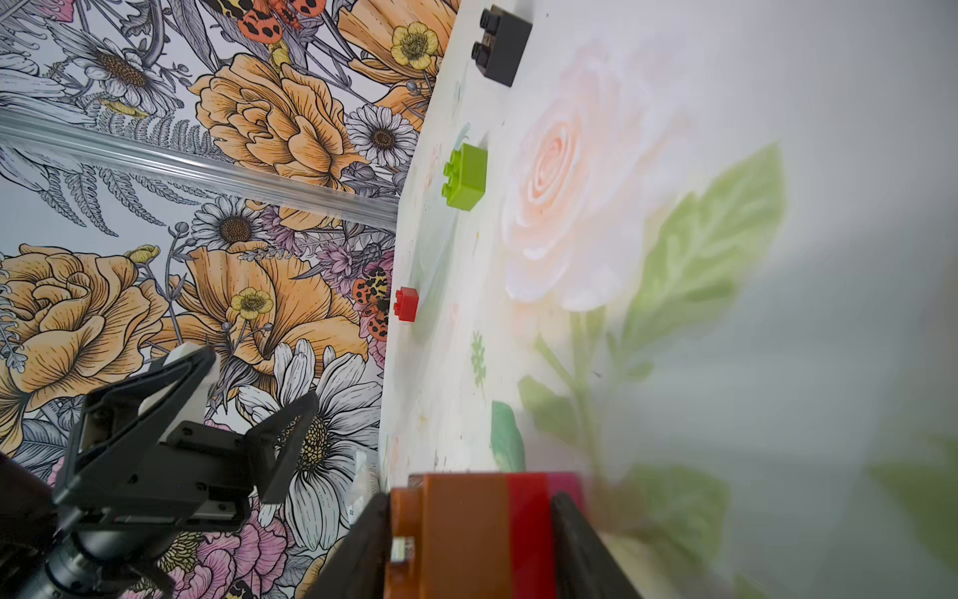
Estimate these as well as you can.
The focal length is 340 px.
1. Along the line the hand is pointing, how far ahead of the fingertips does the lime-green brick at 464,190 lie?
18.6 centimeters.
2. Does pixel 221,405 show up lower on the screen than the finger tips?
No.
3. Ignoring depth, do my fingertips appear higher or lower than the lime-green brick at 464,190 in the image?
Lower.
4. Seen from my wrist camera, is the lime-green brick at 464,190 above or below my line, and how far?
Up by 5.4 centimeters.
